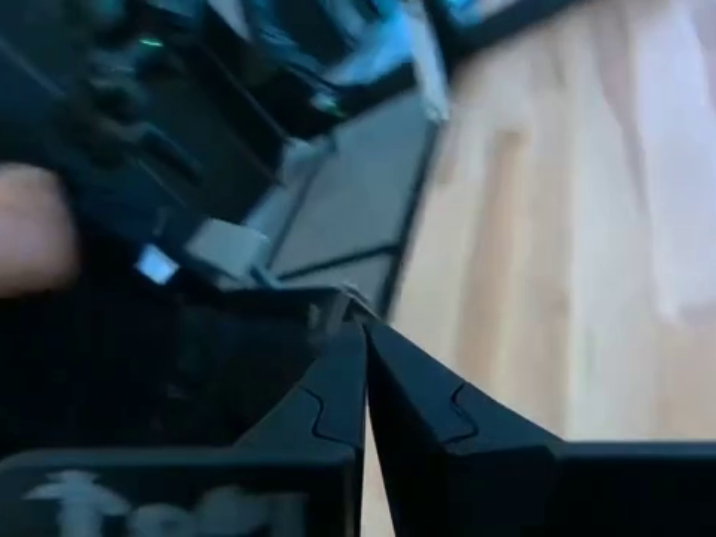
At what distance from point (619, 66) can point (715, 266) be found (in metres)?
0.242

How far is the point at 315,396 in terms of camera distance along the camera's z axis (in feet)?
0.232

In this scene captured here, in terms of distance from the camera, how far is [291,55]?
0.735 m

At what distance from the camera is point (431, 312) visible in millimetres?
380

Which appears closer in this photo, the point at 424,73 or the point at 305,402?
the point at 305,402

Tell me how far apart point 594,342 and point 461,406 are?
0.813 ft

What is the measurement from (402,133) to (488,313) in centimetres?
35.1

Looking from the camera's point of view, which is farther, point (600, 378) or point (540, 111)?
point (540, 111)

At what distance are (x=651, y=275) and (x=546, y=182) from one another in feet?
0.424

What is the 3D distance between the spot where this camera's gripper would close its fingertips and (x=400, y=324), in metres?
0.286

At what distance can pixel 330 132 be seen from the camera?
790 millimetres

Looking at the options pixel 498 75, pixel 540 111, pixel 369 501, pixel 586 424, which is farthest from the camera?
pixel 498 75

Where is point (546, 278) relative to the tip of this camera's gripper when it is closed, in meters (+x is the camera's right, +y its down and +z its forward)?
(0.123, -0.012, 0.225)

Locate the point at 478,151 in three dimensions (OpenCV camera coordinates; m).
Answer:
(0.117, -0.115, 0.486)

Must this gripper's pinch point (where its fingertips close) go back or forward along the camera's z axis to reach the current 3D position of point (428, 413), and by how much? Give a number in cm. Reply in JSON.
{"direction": "back", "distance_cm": 4.2}

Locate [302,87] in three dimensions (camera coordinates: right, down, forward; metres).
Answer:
(-0.088, -0.280, 0.745)

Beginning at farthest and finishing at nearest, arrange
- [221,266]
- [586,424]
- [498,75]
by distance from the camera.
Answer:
1. [221,266]
2. [498,75]
3. [586,424]

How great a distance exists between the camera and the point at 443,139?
0.546 meters

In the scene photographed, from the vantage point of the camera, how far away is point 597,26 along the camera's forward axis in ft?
1.634

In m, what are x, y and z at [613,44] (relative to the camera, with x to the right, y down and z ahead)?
(0.237, -0.209, 0.462)

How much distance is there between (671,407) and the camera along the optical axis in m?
0.240

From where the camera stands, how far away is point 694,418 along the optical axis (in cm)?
23.1

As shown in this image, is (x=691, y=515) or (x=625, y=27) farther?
(x=625, y=27)

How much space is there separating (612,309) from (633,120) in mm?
176

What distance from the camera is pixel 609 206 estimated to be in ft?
1.118

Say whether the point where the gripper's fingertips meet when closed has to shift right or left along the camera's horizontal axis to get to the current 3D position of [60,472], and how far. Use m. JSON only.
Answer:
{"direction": "left", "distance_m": 0.024}

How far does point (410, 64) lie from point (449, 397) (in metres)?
0.705
